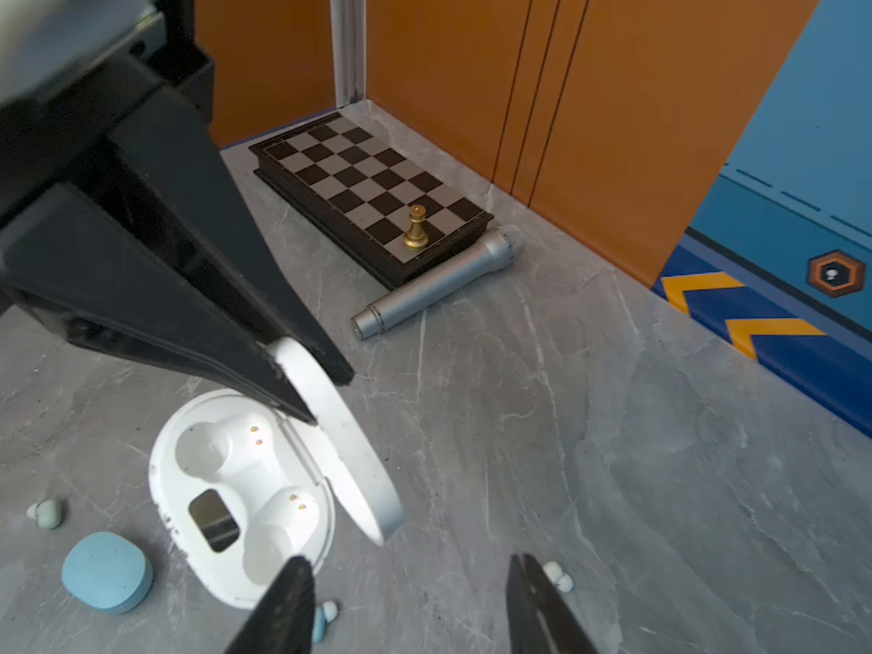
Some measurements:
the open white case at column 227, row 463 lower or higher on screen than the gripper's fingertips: higher
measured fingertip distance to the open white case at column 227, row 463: 0.066 m
